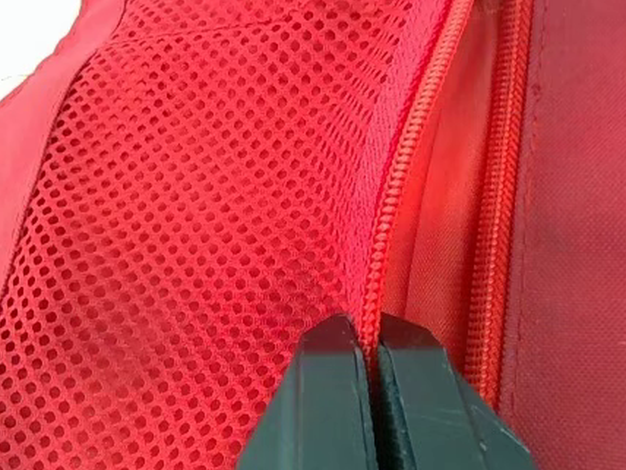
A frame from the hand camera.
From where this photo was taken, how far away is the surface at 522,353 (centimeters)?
9.9 centimeters

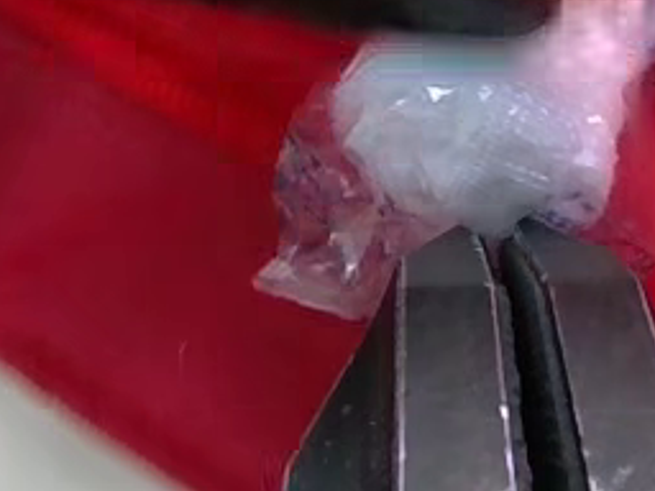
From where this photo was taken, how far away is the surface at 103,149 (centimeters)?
11.6 centimeters

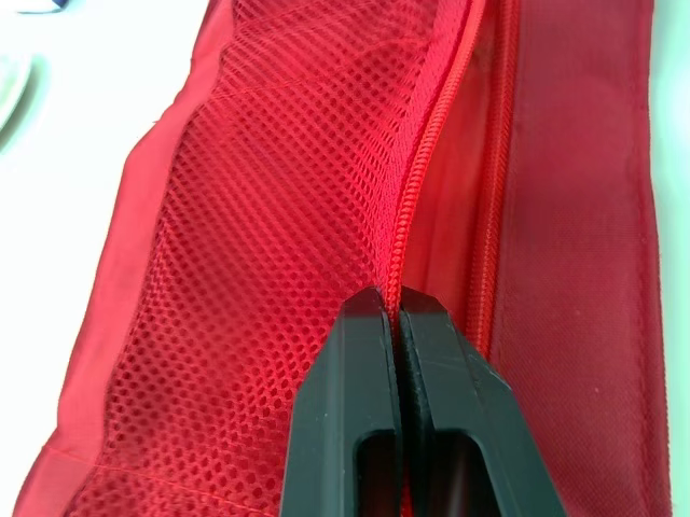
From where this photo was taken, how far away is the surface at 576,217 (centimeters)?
11.4 centimeters

